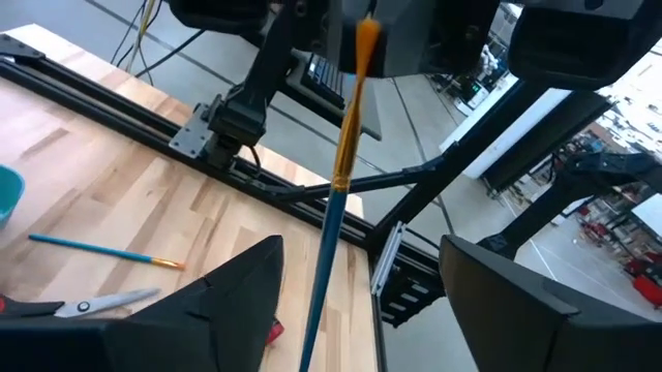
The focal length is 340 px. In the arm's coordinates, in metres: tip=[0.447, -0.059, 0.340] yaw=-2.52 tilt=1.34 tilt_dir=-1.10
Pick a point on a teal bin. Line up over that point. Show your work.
Teal bin: pixel (12, 184)
Going straight down, the gripper lands: below the image
Error right in the image ≈ -0.234 m
Error up in the image ≈ 0.217 m
Image right, in the arm's axes = (cos(yaw), sin(yaw)) = (cos(-2.52), sin(-2.52)) = (-0.813, -0.582)
Image up, in the arm's axes = (-sin(yaw), cos(yaw)) = (0.582, -0.813)
Move = error right * image right + error up * image up = -0.234 * (-0.813, -0.582) + 0.217 * (0.582, -0.813) = (0.317, -0.040) m
Target = tip + move = (0.447, -0.059) + (0.317, -0.040) = (0.764, -0.099) m
Length of the move = sqrt(0.317^2 + (-0.040)^2) = 0.320 m
Lined up already (within 0.02 m)? 0.320 >= 0.02, so no
